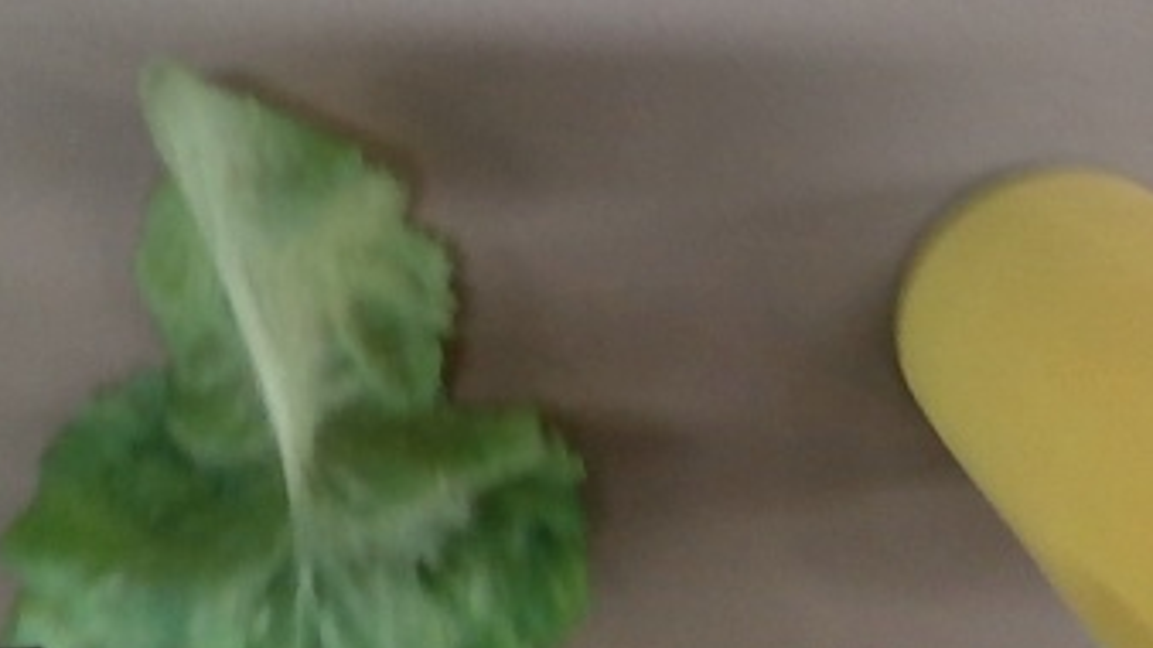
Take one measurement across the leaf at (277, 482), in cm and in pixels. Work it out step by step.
True span ≈ 11.0 cm
Endpoints: (72, 420), (584, 576)
Span in pixels = √((584 − 72)² + (576 − 420)²) = 535 px
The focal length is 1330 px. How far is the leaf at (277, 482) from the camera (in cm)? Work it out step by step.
Depth = focal length × true span ÷ span in pixels = 1330 × 11.0 ÷ 535 = 27.3 cm
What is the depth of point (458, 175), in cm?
26.1
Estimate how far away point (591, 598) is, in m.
0.28
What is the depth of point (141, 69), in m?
0.25
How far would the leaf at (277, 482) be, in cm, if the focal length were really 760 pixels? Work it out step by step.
Depth = focal length × true span ÷ span in pixels = 760 × 11.0 ÷ 535 = 15.6 cm
